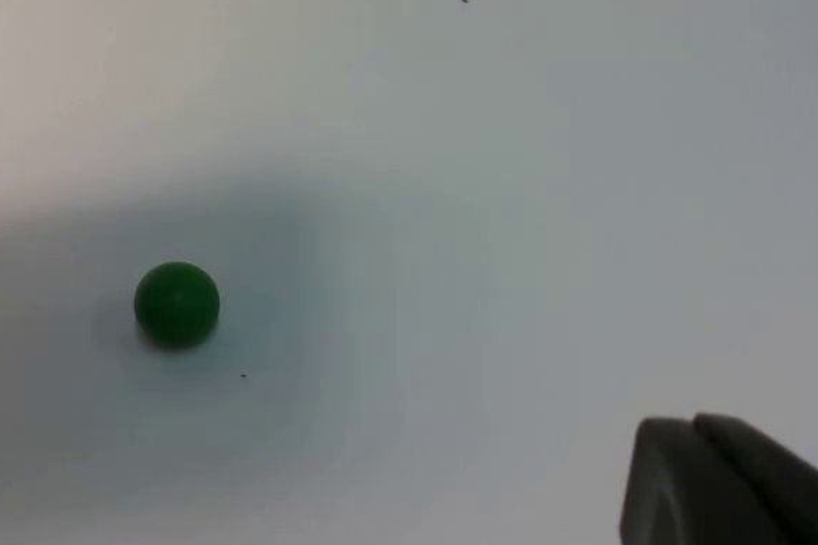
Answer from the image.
Question: Is the green ball more than 9 centimeters wide, edge to edge?
Answer: no

Question: what is distance of the green ball to the camera
Answer: 44.4 centimeters or so.

